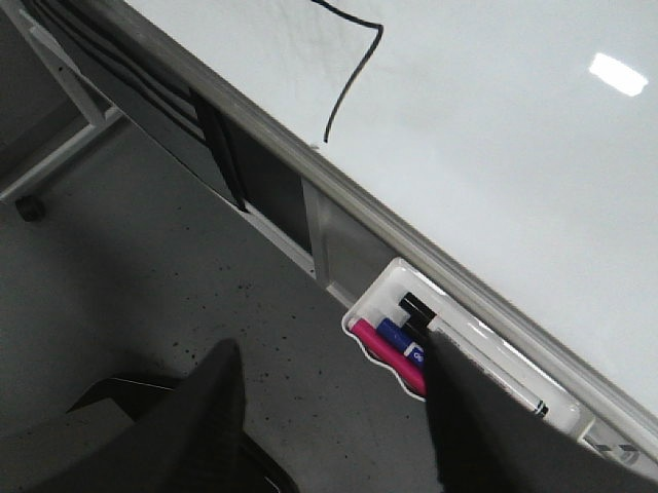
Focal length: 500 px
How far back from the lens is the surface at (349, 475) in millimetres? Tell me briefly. 1008 mm from the camera.
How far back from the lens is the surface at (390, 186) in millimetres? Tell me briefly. 299 mm from the camera.
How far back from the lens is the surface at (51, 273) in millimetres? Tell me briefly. 1209 mm from the camera.
